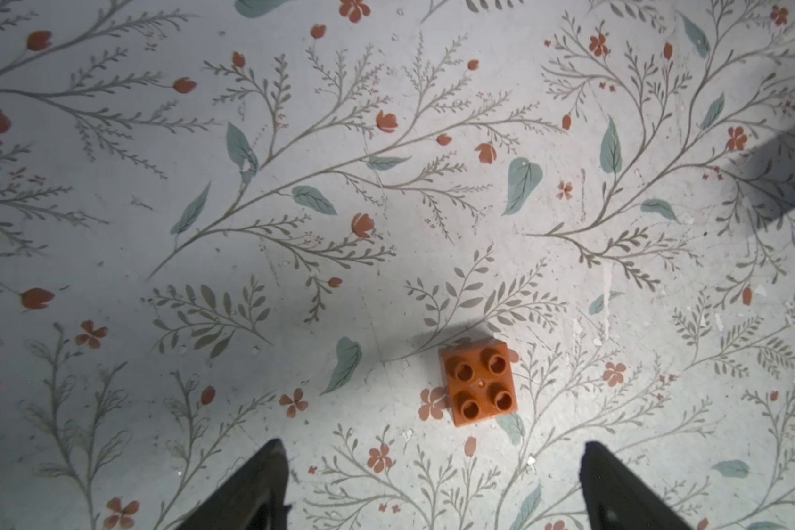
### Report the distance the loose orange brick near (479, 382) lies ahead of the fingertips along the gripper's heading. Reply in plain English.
Depth-wise, along the approach, the loose orange brick near (479, 382) lies in front of the fingers by 0.050 metres.

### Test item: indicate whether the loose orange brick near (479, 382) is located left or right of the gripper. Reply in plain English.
To reach the loose orange brick near (479, 382), the hand has to go right.

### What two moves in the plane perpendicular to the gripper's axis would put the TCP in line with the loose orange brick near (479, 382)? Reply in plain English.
In the gripper frame, pointing the fingers straight at the loose orange brick near (479, 382) calls for a shift of 0.017 metres to the right and 0.020 metres down.

